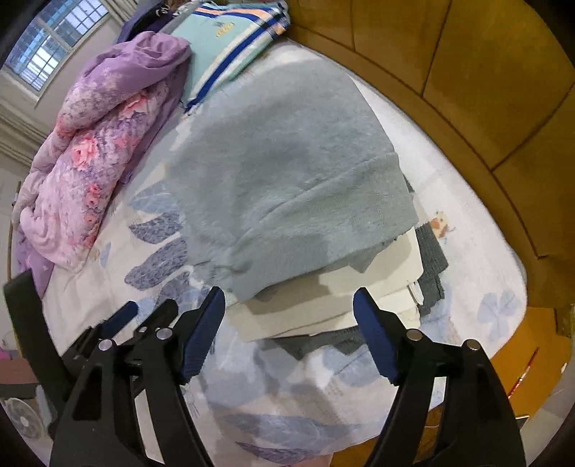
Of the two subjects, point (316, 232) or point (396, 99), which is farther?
point (396, 99)

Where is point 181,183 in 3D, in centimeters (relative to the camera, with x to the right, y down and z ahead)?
(-13.5, -6.9, 26.1)

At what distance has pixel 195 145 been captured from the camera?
0.778 feet

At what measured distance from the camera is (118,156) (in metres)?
0.410

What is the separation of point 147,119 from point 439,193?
2.193 feet

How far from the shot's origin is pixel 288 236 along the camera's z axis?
216 mm

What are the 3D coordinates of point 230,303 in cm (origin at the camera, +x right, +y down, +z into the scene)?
(-7.1, 8.7, 27.3)

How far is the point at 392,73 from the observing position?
26.9cm

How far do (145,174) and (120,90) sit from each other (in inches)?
9.09

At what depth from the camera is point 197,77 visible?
43.4 centimetres

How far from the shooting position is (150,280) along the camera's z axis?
0.399m

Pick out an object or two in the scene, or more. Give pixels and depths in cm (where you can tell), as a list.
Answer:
- fan [22,420]
- cream garment [323,298]: 25.1 cm

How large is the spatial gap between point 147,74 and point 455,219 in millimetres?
695

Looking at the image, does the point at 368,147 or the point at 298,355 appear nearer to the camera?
the point at 368,147

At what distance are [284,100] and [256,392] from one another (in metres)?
0.432

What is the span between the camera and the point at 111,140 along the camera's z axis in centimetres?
38.5

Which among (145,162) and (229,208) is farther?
(145,162)

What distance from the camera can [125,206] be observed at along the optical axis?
46.0 centimetres
